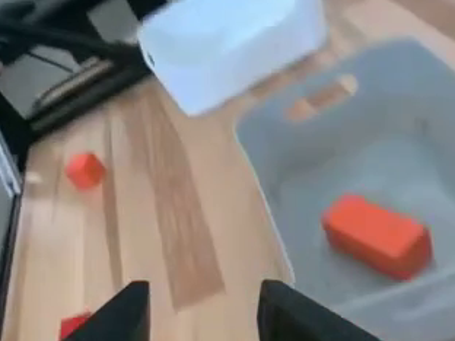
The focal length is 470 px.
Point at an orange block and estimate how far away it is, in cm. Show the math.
Position in the image: (374, 233)
Edges: (364, 261), (390, 211)
Span in the image = √((390 - 364)² + (261 - 211)²) = 56 px
Physical span ≈ 3.6 cm
Depth = focal length × physical span / span in the image = 470 × 3.6 / 56 = 30.2 cm
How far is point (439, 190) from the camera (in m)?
0.327
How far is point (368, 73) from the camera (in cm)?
34.4
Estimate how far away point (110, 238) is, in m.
0.477
